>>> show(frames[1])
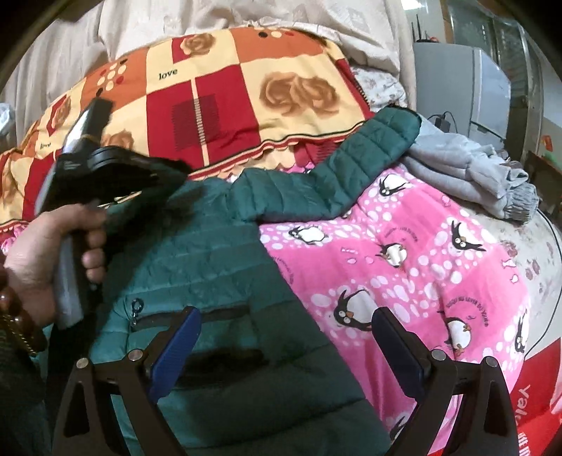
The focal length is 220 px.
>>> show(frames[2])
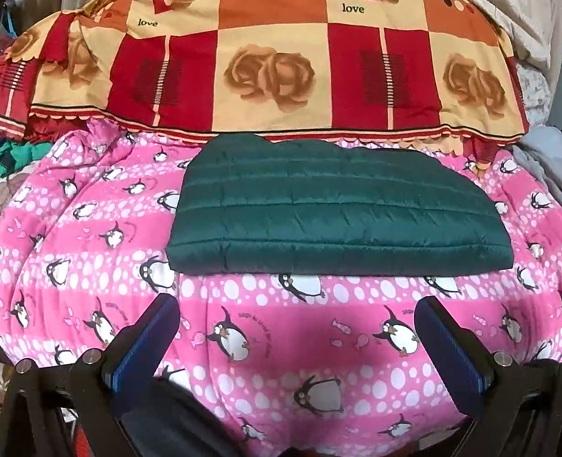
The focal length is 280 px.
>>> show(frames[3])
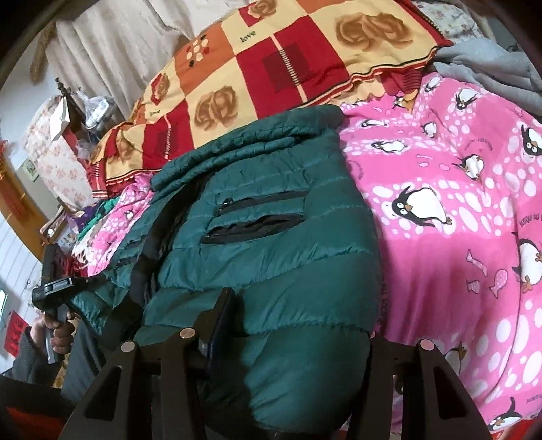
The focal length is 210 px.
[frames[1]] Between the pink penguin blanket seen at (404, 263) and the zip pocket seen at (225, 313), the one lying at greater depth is the pink penguin blanket.
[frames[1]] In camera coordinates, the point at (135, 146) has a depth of 40.5 cm.
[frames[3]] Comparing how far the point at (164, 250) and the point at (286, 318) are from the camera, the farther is the point at (164, 250).
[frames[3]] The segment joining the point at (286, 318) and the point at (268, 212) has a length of 11.2 cm.
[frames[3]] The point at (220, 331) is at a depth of 8.0 cm.
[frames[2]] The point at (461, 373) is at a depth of 6.7 cm.
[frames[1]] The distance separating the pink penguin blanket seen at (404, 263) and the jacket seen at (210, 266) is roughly 22.4 cm.
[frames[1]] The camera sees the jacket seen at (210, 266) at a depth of 20.9 cm.
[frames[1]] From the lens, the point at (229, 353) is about 13.5 cm away.
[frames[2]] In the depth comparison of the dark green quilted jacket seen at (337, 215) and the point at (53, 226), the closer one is the dark green quilted jacket seen at (337, 215).
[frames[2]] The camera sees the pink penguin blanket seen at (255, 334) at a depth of 29.2 cm.
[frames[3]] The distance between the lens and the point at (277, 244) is 14.1 cm.
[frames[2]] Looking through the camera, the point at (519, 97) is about 49.4 cm away.
